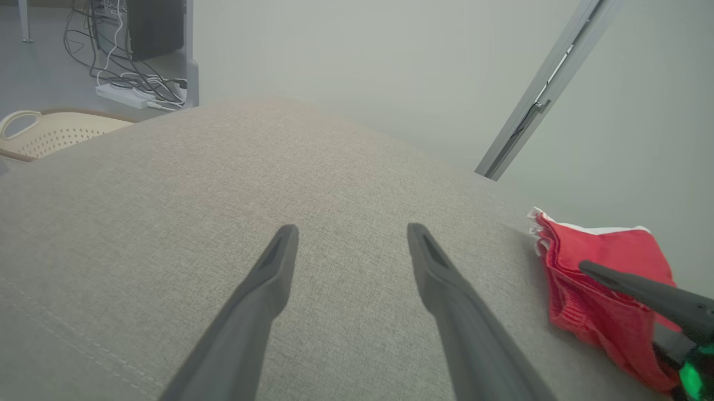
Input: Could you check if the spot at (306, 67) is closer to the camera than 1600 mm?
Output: Yes
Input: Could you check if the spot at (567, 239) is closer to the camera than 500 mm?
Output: Yes
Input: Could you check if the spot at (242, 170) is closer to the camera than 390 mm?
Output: Yes
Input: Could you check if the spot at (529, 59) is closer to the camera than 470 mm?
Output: No
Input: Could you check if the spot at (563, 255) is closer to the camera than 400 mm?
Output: Yes
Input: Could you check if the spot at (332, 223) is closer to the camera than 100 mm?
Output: No
